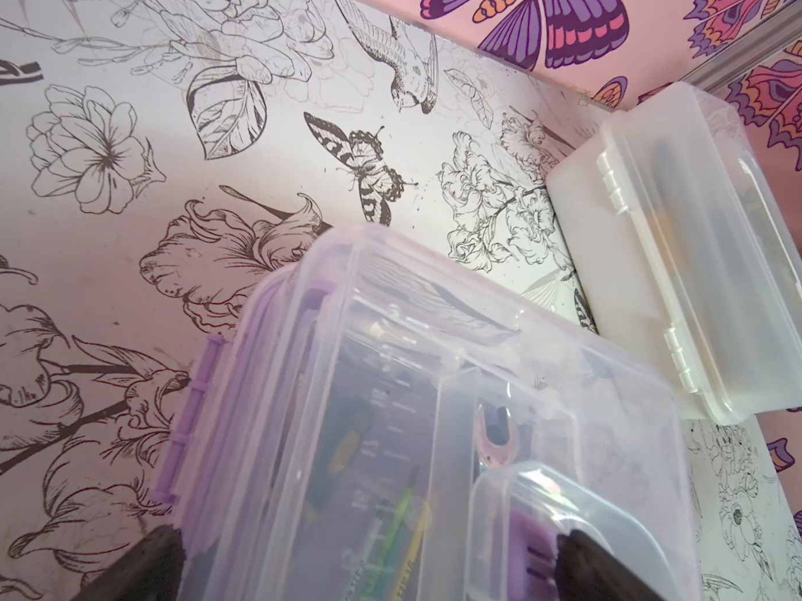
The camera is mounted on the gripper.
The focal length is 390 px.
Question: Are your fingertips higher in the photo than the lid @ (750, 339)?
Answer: No.

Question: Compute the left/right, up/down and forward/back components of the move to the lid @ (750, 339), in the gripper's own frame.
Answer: 29.0 cm right; 5.1 cm down; 19.9 cm forward.

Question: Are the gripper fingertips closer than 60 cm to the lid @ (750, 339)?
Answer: Yes.

